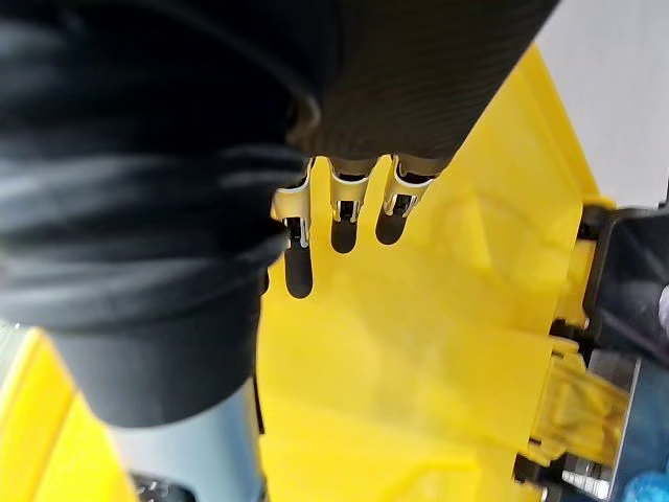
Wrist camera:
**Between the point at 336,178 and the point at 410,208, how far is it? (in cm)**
4.2

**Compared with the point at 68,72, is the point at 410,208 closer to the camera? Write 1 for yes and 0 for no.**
0

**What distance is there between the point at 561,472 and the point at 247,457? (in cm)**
31.2

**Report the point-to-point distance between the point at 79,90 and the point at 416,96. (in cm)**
5.8

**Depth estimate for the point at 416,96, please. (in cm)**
6.6

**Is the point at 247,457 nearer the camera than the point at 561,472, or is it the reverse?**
point at 247,457

